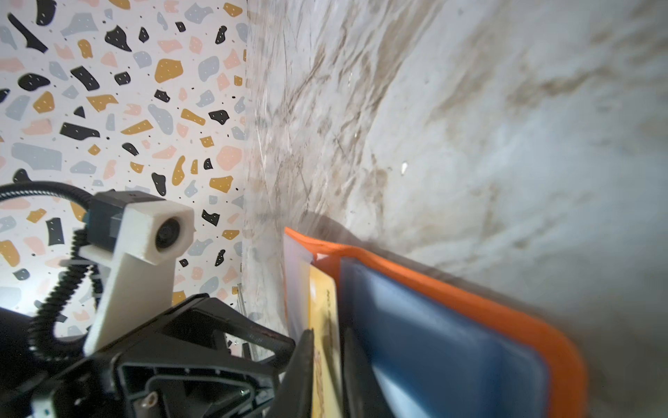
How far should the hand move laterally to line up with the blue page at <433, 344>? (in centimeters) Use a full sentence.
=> The left/right gap between the gripper fingers and the blue page at <433, 344> measures 2.9 cm right.
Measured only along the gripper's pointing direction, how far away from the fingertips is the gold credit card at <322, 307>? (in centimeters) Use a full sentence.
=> The approach-axis offset between the TCP and the gold credit card at <322, 307> is 0.8 cm.
